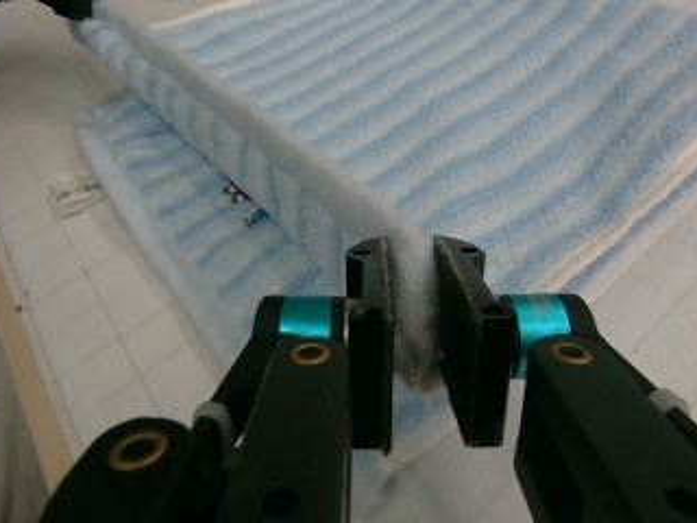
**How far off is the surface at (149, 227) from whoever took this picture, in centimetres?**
19.9cm or so.

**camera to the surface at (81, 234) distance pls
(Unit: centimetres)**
It's 20.4cm away.

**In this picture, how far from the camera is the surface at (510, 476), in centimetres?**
Roughly 12.0cm from the viewpoint.

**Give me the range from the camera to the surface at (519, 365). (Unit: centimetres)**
Looks like 7.8cm.

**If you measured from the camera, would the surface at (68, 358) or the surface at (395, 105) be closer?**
The closer one is the surface at (68, 358).

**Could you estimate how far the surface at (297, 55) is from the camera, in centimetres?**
Somewhere near 26.9cm.

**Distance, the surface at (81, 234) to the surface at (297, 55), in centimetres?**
Looks like 15.0cm.

